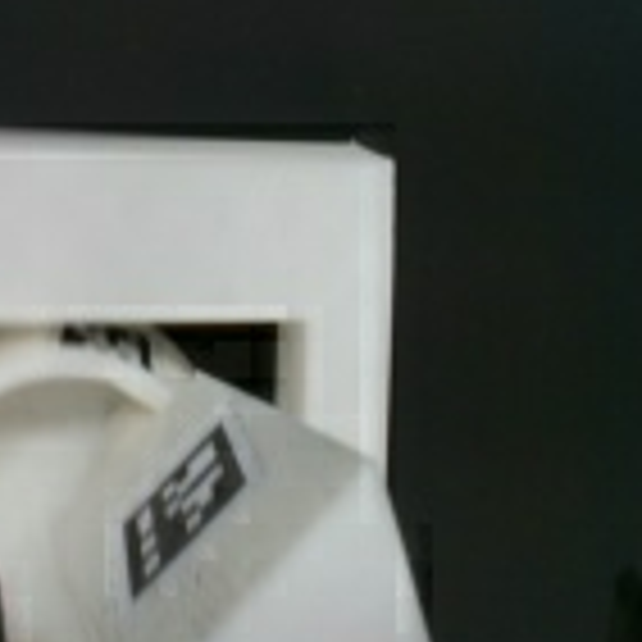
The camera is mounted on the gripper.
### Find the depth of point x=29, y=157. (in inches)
Along the camera's viewing axis, point x=29, y=157 is 5.5 inches out.

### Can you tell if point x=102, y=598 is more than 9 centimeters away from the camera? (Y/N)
Y.

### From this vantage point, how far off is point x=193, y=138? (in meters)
From the viewpoint of this photo, point x=193, y=138 is 0.177 meters away.

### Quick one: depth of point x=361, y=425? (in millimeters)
From the lens, point x=361, y=425 is about 167 millimeters away.

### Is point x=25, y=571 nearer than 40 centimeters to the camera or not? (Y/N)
Y.

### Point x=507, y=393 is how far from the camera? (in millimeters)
In camera coordinates, point x=507, y=393 has a depth of 209 millimeters.

